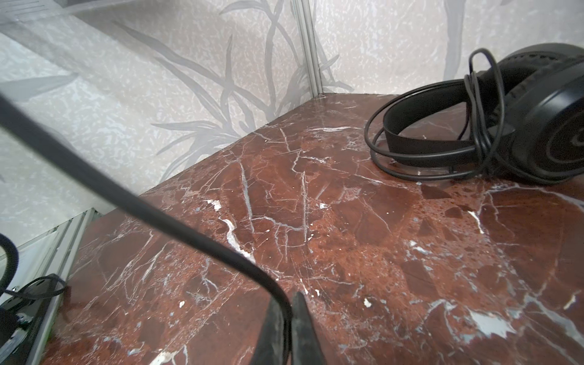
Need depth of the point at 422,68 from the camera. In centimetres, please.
45.7 cm
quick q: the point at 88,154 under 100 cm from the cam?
Yes
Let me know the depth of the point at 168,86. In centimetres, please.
51.2 cm
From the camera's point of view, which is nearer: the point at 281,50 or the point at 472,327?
The point at 472,327
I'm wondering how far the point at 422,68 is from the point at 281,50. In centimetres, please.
39.4 cm
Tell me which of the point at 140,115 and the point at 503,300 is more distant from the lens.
The point at 140,115
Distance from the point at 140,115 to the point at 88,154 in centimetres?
13.8 cm
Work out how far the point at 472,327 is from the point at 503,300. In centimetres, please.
3.2 cm
